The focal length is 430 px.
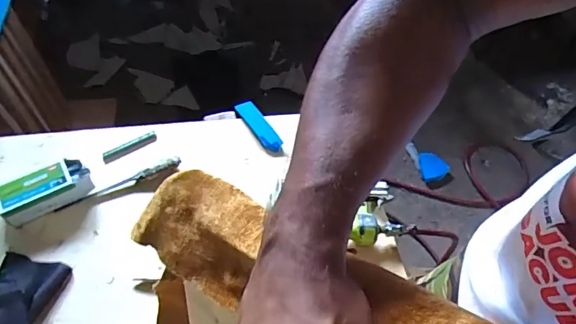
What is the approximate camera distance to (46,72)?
1341mm

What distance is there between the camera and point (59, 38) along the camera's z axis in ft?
5.92

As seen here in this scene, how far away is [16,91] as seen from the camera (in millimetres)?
1096

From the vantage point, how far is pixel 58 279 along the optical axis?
0.68m

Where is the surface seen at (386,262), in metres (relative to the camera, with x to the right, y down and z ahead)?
(0.173, 0.176, 0.760)

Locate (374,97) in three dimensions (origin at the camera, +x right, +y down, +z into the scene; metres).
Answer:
(0.053, -0.040, 0.267)

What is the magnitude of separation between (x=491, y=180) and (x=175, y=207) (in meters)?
1.31

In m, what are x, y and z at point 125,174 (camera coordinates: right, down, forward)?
(-0.314, 0.023, 0.834)

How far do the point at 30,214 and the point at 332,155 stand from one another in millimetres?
685

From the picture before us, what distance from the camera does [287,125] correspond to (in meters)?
0.89

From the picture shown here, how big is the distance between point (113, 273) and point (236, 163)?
29.9 cm

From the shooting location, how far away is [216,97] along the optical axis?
5.338ft

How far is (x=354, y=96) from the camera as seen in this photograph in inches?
10.54

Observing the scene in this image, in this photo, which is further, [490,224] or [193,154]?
[193,154]

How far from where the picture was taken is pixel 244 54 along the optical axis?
1.74 metres

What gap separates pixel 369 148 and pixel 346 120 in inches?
0.88

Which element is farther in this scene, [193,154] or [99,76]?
[99,76]

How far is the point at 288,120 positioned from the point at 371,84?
0.64 metres

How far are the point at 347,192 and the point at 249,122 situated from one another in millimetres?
667

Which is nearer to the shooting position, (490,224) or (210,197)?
(210,197)

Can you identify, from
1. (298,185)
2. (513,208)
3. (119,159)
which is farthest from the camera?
(119,159)

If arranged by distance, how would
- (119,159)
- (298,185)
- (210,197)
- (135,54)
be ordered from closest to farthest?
(298,185) → (210,197) → (119,159) → (135,54)

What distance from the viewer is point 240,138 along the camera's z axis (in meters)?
0.89
